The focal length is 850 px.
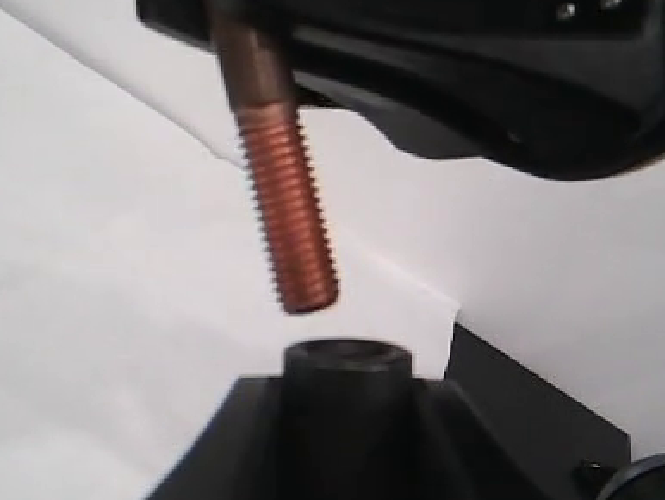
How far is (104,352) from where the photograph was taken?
51.1 centimetres

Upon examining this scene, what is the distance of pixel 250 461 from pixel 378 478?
19 mm

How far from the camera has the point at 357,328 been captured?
65.3 centimetres

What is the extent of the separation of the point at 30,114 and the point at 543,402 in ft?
1.550

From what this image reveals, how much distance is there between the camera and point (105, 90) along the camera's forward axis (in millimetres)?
735

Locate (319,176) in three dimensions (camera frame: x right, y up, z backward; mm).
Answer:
(-11, 63, -727)

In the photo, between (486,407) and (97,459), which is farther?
(486,407)

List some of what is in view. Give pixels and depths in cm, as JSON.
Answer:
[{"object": "black sleeve", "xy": [341, 483], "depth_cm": 10.4}, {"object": "copper bolt", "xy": [288, 206], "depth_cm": 10.7}]

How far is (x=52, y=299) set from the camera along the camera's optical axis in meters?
0.524

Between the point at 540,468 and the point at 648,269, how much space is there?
177 mm

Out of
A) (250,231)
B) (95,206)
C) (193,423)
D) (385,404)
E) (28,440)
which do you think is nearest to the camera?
(385,404)

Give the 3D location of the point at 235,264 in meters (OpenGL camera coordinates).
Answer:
(-0.073, -0.011, -0.640)

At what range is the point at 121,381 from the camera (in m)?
0.501

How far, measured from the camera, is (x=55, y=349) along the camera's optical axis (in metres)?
0.496

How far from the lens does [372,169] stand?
0.707 metres

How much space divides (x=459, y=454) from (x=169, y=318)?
1.588 ft

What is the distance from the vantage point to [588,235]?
0.675 m

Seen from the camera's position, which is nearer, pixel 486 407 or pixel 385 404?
pixel 385 404
